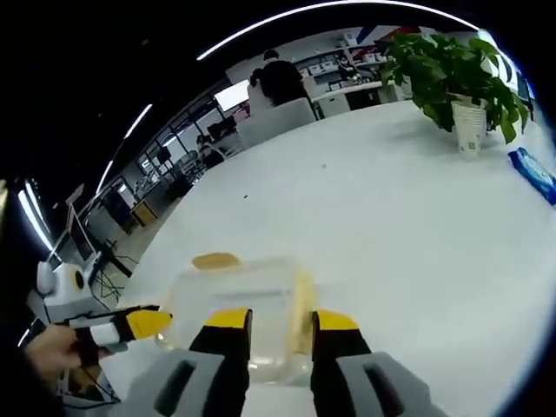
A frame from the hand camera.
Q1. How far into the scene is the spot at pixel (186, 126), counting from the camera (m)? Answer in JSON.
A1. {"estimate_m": 3.813}

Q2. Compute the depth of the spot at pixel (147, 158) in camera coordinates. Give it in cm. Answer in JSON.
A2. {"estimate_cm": 420.4}

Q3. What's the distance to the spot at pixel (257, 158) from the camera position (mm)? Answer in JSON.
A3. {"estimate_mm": 716}

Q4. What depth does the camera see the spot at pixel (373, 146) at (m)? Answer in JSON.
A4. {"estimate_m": 0.395}

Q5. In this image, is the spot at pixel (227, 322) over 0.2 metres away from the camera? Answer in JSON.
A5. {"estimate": false}

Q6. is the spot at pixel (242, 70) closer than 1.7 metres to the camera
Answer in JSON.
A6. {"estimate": false}

